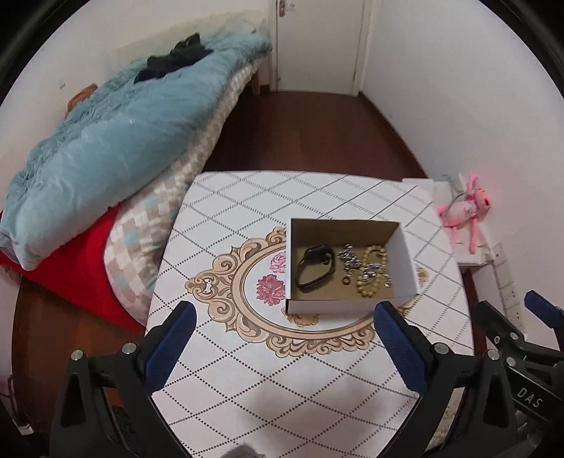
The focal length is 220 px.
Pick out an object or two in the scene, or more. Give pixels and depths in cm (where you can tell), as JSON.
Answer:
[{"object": "tan beaded bracelet", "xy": [370, 278]}, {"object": "black looped wristband", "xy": [316, 268], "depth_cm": 33.2}, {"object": "teal quilt", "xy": [116, 148], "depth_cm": 30.4}, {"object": "small dark ring", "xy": [345, 280]}, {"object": "bench", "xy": [247, 370], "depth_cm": 25.0}]

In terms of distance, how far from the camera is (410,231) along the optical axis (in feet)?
1.230

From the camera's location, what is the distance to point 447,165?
0.819m

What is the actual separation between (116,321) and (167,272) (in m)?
0.262

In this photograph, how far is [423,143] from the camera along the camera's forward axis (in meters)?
0.994

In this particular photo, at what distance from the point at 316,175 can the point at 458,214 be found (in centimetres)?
66.0

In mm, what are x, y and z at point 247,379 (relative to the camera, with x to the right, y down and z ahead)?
(-49, 187, 243)

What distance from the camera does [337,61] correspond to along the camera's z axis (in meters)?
1.508

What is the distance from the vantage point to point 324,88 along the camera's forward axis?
179.4 centimetres

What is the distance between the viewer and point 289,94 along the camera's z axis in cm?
176.7

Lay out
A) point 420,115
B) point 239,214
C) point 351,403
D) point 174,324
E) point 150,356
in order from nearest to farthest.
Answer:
point 150,356
point 174,324
point 351,403
point 239,214
point 420,115

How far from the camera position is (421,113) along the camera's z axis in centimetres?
94.8

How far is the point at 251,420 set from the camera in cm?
20.9

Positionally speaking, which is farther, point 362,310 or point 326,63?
point 326,63

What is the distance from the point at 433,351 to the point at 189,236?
380mm

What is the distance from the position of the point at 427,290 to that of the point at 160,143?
596mm

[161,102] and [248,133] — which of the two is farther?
[248,133]

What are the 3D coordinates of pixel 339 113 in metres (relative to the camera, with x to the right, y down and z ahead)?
(0.465, -1.056, 1.557)
